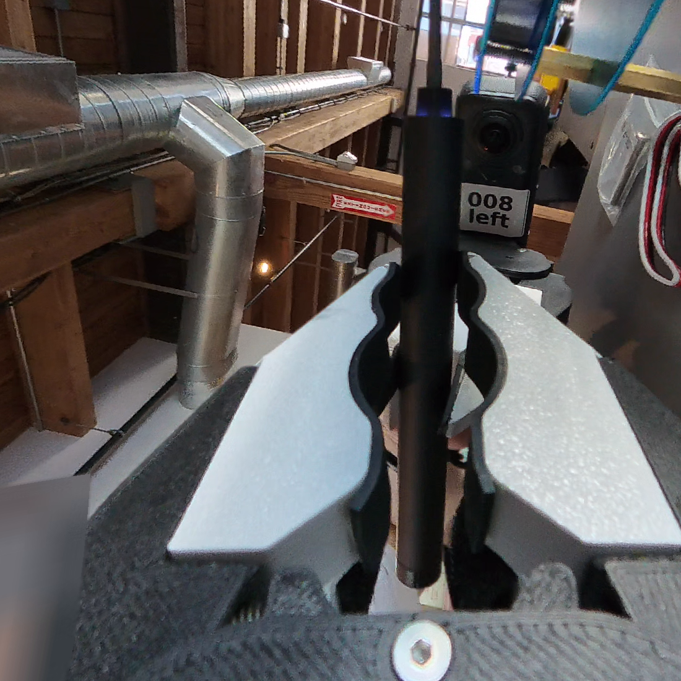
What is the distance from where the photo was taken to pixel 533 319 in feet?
0.330

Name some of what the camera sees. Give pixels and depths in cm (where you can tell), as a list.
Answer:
- handle (429, 356): 13.6 cm
- thin dark shaft (436, 14)

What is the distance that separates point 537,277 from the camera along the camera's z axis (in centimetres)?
22.3

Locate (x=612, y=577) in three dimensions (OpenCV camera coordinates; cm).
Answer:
(3.3, 2.9, 5.7)

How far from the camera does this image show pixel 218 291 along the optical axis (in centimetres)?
312.6

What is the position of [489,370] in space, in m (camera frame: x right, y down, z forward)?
(0.031, 0.006, 0.096)

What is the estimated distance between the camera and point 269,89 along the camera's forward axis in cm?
377.6

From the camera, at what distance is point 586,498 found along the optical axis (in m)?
0.066

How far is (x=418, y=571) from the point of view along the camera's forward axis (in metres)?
0.153

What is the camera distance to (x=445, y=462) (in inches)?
5.72

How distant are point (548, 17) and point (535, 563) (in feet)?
0.312

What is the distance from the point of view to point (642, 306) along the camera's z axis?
0.542 ft
